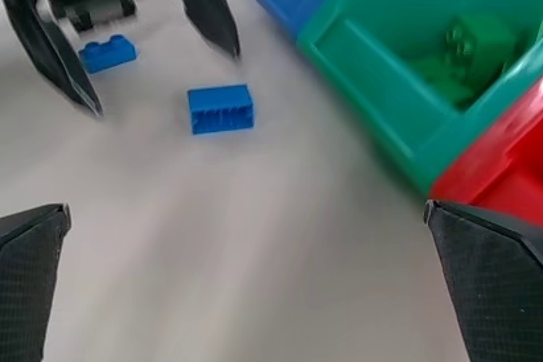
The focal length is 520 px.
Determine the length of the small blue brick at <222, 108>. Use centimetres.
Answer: Best guess, 3.0 centimetres.
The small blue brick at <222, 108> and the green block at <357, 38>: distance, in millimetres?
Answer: Estimated: 71 millimetres.
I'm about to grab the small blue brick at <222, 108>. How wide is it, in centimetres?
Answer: 2.2 centimetres
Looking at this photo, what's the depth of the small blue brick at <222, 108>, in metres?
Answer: 0.256 metres or so.
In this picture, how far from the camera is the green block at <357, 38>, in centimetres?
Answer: It's about 23.9 centimetres away.
